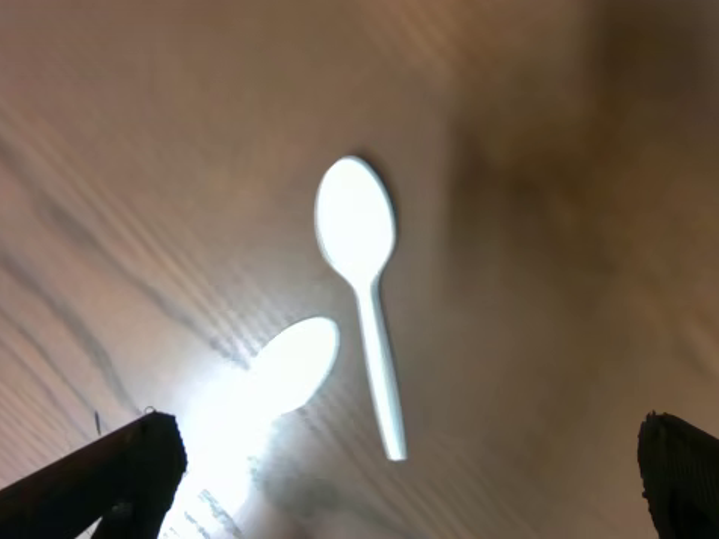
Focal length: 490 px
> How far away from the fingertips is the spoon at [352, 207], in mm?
I'd put it at 183mm.
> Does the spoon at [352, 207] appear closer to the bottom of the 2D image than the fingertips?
No.
